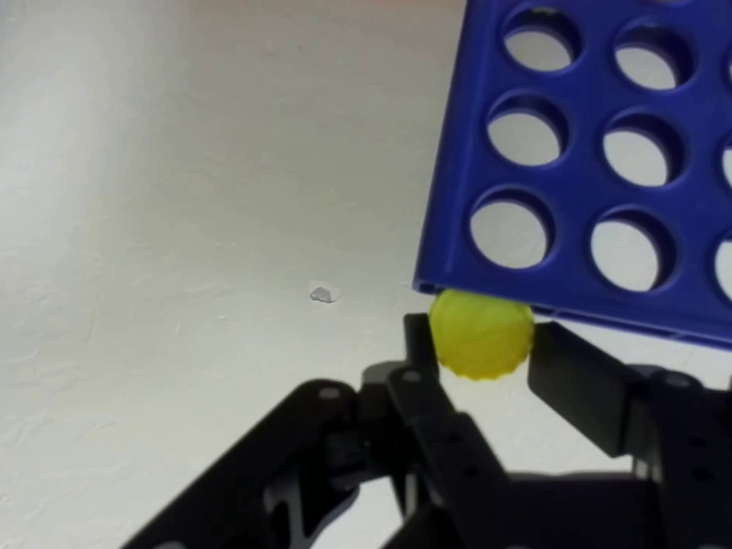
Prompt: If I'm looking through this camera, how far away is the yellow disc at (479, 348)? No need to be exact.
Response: about 0.16m

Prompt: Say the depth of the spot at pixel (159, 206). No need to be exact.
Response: about 0.35m

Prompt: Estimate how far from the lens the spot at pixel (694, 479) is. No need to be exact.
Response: about 0.08m

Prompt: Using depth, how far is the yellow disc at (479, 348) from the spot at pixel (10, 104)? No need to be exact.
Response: about 0.35m

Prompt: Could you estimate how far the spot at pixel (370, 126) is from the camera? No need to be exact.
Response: about 0.37m

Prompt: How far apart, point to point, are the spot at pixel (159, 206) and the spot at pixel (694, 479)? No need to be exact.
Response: about 0.33m

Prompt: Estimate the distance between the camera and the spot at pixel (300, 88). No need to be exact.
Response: about 0.37m

